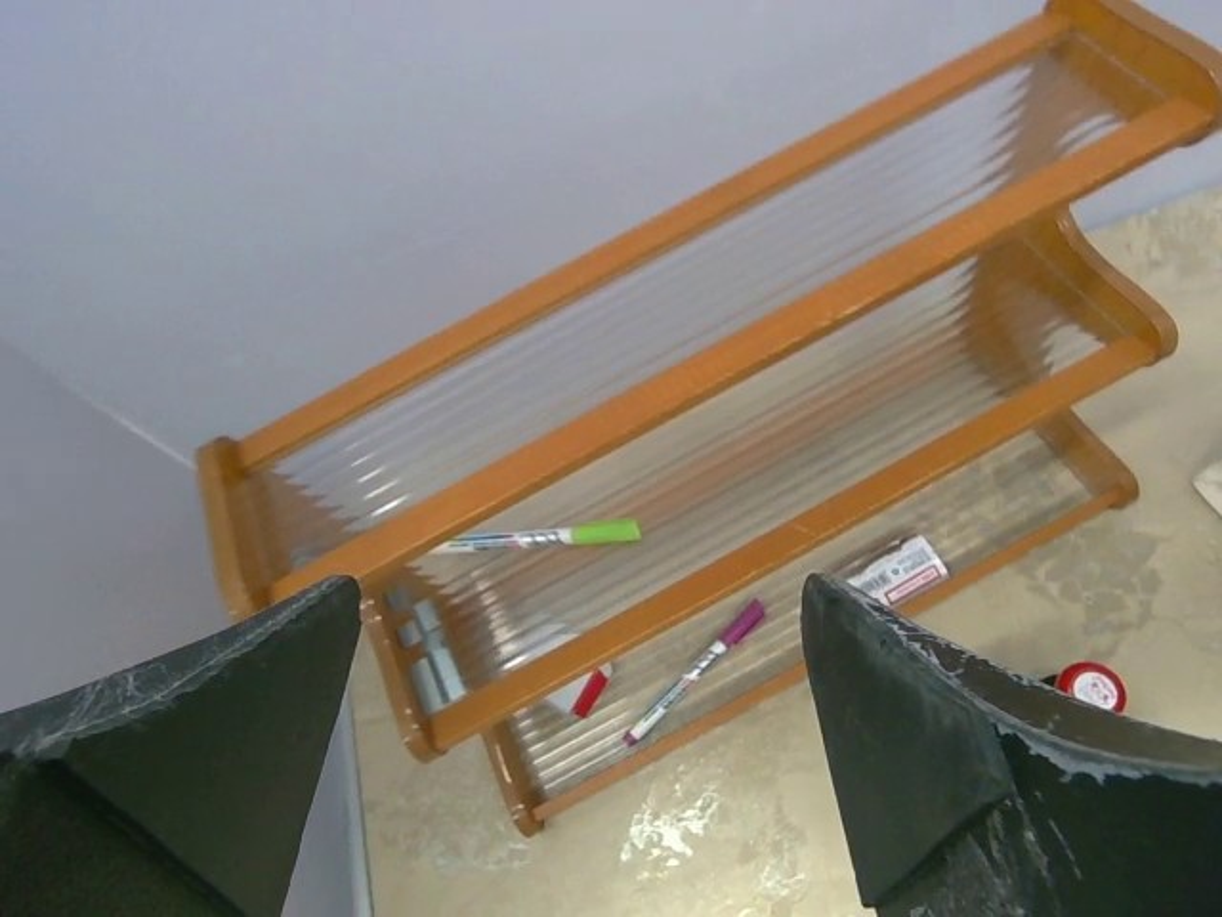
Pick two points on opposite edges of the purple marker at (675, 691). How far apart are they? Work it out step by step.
Physical span ≈ 14.1 cm
Endpoints: (625, 742), (762, 606)
Apparent span = √((762 − 625)² + (742 − 606)²) = 193 px
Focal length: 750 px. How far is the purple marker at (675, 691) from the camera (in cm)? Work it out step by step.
Depth = focal length × physical span ÷ apparent span = 750 × 14.1 ÷ 193 = 54.8 cm
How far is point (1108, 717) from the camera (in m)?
0.079
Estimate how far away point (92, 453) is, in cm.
48.1
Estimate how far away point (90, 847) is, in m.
0.071
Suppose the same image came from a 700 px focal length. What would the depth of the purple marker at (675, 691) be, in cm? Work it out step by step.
Depth = focal length × physical span ÷ apparent span = 700 × 14.1 ÷ 193 = 51.1 cm
